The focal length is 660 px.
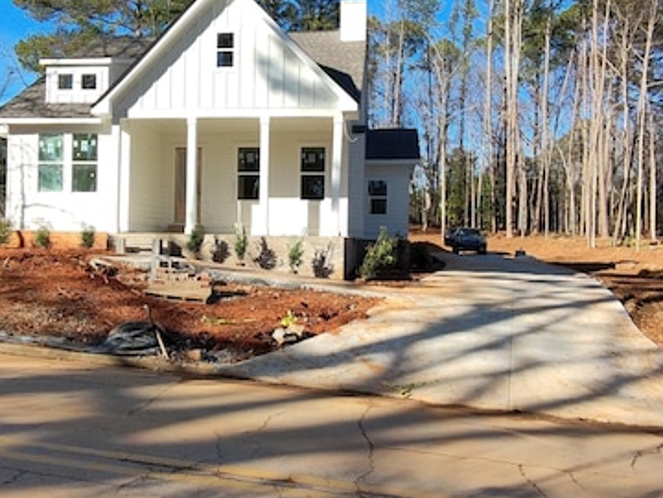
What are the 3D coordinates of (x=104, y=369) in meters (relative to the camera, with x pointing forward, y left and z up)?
(7.81, 2.74, -1.45)

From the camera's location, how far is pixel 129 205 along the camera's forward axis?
1710 centimetres

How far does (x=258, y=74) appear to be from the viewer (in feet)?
53.2

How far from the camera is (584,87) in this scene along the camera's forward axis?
1747 inches

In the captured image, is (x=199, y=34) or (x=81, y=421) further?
(x=199, y=34)

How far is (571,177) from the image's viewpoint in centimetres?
5112

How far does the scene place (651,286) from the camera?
1631cm

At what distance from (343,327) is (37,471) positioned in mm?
6305

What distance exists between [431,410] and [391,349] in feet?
7.12

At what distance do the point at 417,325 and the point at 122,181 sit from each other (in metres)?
9.51

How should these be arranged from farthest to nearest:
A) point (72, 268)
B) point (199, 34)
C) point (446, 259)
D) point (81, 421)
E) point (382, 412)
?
point (446, 259), point (199, 34), point (72, 268), point (382, 412), point (81, 421)

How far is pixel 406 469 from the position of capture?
5.10 metres

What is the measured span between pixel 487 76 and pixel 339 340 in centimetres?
4231

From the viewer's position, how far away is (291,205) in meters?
18.6

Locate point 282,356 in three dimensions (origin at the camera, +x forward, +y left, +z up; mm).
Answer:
(8607, 647, -1399)

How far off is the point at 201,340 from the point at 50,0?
100 ft

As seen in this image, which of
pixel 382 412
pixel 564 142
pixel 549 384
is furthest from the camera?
pixel 564 142

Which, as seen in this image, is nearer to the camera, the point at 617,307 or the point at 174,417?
the point at 174,417

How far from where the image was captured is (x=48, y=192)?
58.4 ft

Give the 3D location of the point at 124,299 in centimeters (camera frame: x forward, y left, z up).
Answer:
(1049, 336, -82)

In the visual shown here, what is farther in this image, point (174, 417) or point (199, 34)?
point (199, 34)

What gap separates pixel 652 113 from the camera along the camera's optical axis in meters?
50.2

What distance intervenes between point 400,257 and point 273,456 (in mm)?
15450
